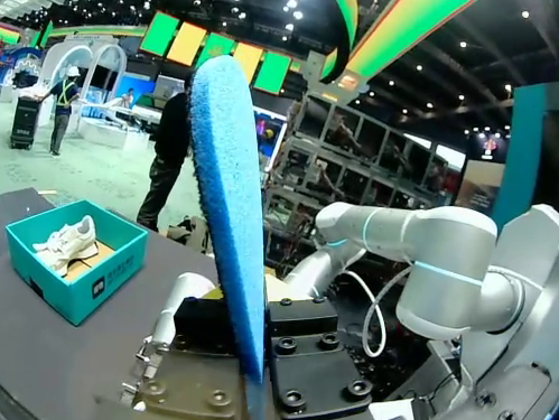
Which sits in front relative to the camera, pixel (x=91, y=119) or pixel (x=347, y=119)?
pixel (x=347, y=119)
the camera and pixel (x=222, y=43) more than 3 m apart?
yes
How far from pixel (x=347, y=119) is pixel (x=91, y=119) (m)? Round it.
5.0 m
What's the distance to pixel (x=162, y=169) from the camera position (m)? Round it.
1.7 m
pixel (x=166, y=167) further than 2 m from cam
no
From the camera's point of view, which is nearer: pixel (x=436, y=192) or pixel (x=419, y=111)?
pixel (x=436, y=192)
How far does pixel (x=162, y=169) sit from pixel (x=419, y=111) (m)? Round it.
6.7 m
